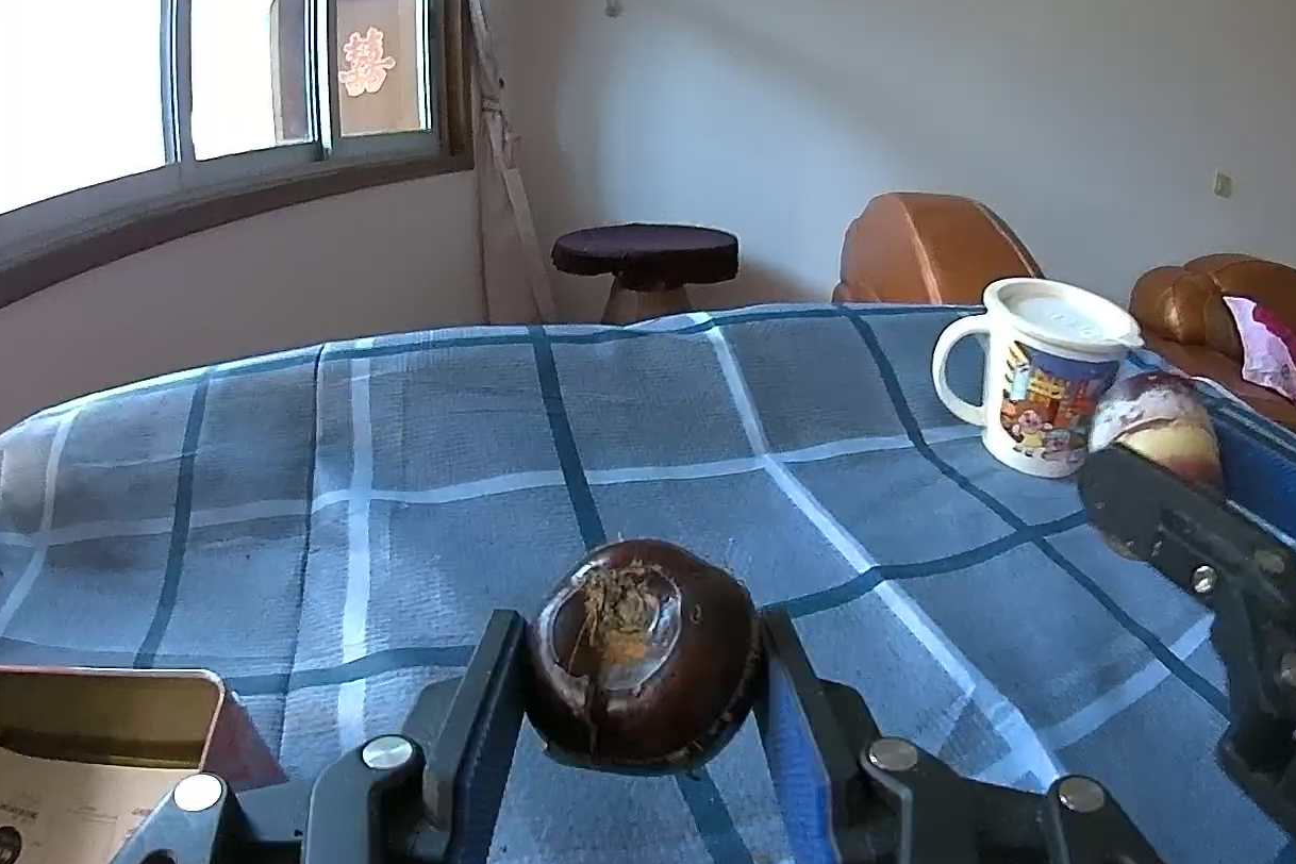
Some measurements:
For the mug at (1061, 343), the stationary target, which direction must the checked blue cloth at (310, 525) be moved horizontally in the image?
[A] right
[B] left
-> A
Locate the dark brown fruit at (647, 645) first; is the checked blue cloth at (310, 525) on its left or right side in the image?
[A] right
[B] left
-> B
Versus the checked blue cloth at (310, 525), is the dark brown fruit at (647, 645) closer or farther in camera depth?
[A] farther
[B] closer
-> B
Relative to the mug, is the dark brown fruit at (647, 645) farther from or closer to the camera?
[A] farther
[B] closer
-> B
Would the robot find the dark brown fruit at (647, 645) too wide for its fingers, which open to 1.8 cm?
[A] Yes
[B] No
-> A
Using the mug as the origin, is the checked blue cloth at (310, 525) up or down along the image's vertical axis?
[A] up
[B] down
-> B
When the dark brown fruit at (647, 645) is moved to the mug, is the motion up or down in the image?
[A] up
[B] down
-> A
